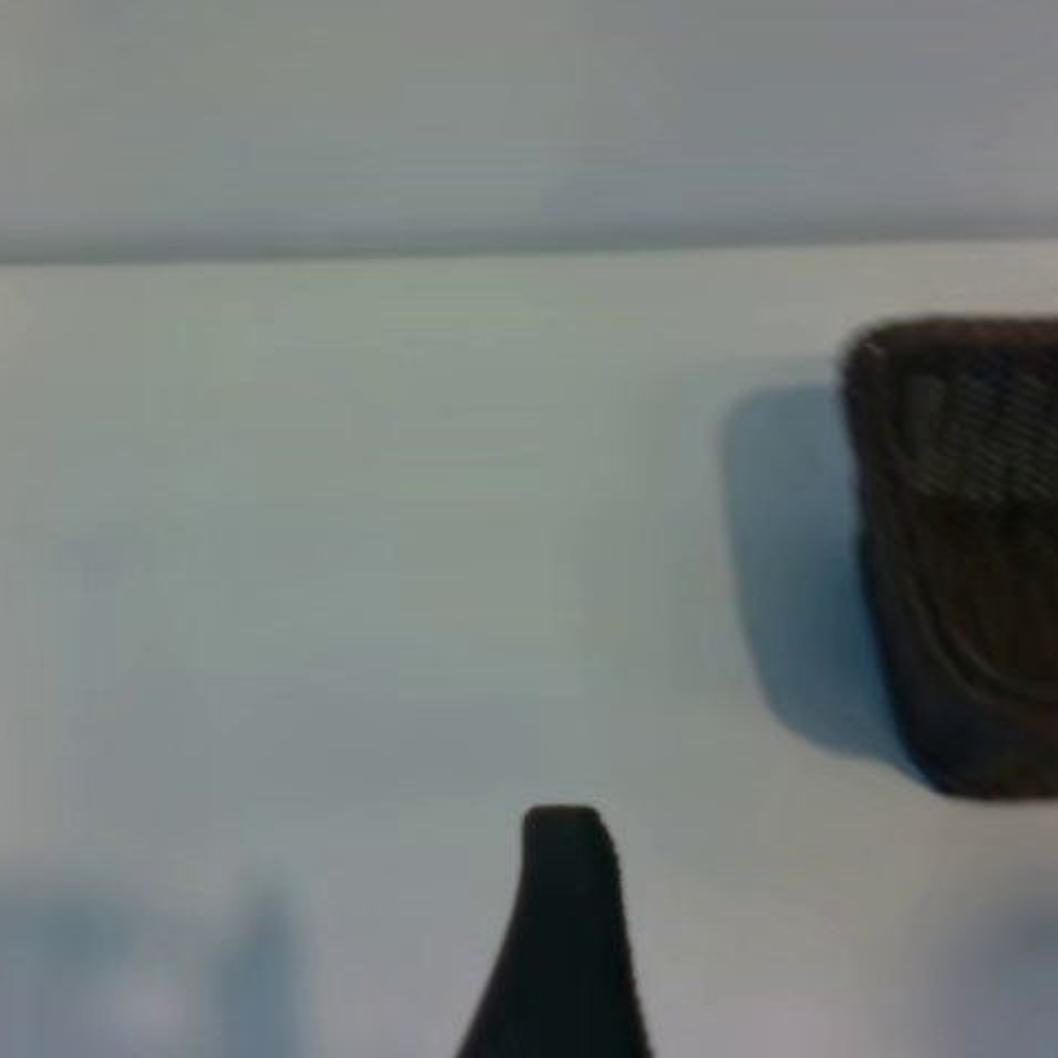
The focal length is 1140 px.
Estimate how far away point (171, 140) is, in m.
0.580
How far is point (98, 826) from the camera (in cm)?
43.2
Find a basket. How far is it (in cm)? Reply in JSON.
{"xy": [997, 552], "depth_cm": 50.6}
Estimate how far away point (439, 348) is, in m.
0.582
